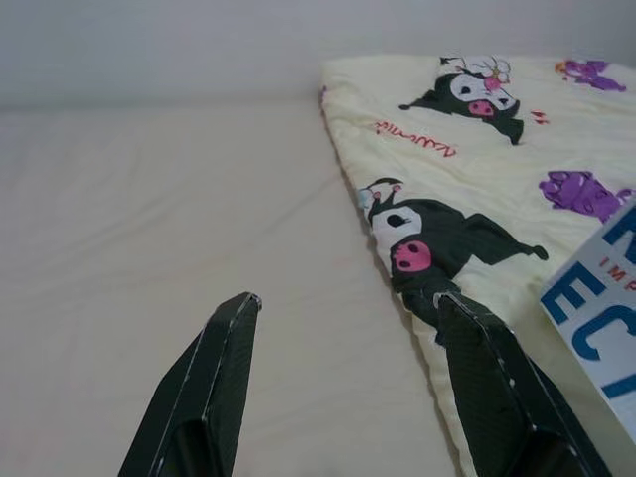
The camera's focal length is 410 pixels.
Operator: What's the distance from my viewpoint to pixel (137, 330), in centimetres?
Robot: 41.1 centimetres.
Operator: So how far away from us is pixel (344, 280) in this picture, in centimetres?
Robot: Roughly 46.6 centimetres.
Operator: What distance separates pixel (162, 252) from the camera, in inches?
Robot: It's roughly 19.7 inches from the lens.
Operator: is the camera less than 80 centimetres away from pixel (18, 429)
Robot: Yes.
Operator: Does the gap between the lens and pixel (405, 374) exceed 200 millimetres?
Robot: Yes.
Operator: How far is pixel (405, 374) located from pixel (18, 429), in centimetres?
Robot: Roughly 32.8 centimetres.
